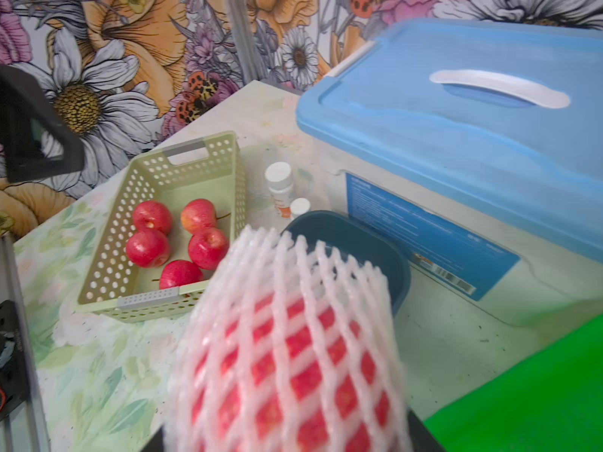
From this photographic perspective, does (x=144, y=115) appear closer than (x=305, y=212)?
No

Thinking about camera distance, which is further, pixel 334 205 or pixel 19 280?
pixel 19 280

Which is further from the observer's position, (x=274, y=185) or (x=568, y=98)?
(x=274, y=185)

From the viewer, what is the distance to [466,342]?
0.29m

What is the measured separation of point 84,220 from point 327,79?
563mm

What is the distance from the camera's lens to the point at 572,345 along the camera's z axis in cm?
19.7

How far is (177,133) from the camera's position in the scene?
2.142 ft

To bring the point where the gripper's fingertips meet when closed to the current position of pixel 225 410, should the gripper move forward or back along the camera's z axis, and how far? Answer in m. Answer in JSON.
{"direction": "back", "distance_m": 0.039}

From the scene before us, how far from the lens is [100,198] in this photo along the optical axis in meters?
0.56

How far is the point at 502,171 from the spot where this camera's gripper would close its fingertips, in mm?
198

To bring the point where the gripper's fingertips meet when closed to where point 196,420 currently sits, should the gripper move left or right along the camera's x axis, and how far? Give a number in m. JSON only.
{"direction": "left", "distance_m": 0.021}

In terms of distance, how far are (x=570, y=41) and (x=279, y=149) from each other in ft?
1.39

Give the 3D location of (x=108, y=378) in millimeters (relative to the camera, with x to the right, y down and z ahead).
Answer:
(-263, 193, 327)

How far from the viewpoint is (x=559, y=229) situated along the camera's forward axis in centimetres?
16.6

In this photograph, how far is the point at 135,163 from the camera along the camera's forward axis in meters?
0.47

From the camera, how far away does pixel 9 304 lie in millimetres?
420

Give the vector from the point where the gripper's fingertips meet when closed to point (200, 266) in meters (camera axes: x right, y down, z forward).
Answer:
(-0.148, 0.003, 0.275)

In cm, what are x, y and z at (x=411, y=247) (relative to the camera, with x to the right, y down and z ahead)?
(13.5, 2.5, 31.7)

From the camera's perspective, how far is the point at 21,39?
0.45 m

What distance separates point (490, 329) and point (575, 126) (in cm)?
20.1

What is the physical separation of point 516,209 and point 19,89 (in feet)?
1.06

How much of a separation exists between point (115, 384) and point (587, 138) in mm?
540

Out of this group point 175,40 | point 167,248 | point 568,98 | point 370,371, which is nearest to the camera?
point 370,371

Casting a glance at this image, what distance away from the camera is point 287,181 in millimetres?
381

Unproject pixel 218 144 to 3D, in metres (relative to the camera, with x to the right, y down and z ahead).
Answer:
(-0.158, -0.142, 0.476)

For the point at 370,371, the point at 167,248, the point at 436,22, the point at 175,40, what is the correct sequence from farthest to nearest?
the point at 175,40
the point at 167,248
the point at 436,22
the point at 370,371

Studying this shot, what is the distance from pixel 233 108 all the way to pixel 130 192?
365mm
